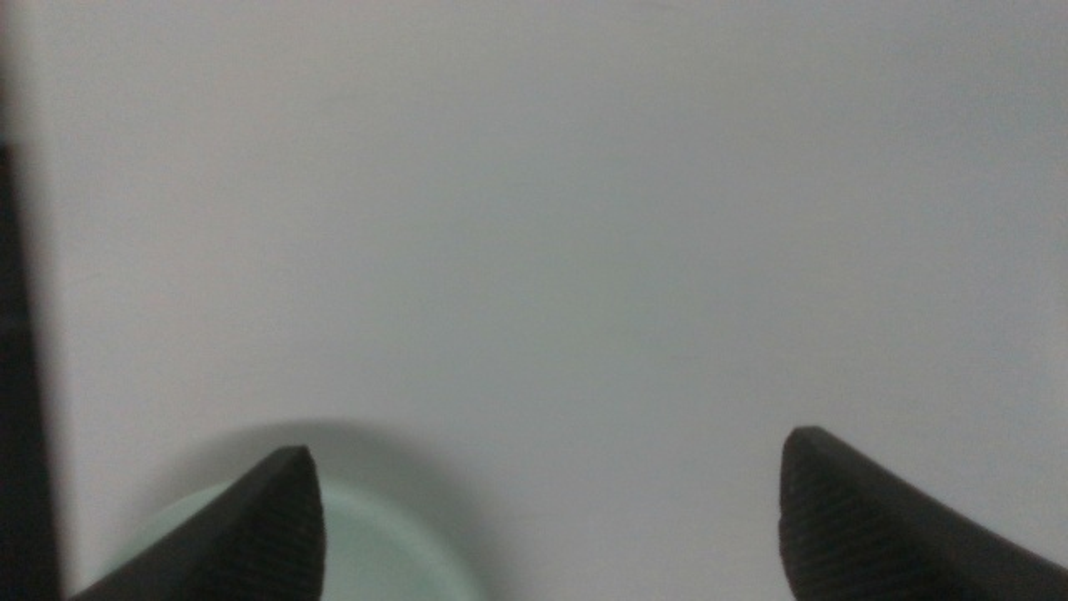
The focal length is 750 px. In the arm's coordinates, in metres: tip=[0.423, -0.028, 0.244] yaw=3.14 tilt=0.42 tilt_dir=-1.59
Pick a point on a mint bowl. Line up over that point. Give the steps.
Mint bowl: at (359, 543)
Spot straight below the gripper: (545, 396)
Gap right in the picture ≈ -0.083 m
Gap up in the picture ≈ -0.061 m
Picture right, in the arm's axes = (cos(yaw), sin(yaw)) = (cos(3.14), sin(3.14)) = (-1.000, 0.002)
Picture up, in the arm's axes = (-sin(yaw), cos(yaw)) = (-0.002, -1.000)
Move = gap right × picture right + gap up × picture up = -0.083 × (-1.000, 0.002) + (-0.061) × (-0.002, -1.000) = (0.083, 0.061) m
New position = tip + move = (0.423, -0.028) + (0.083, 0.061) = (0.506, 0.033) m
Length of the move = √(0.083² + 0.061²) = 0.103 m
Already lined up (within 0.02 m)? 0.103 ≥ 0.02, so no
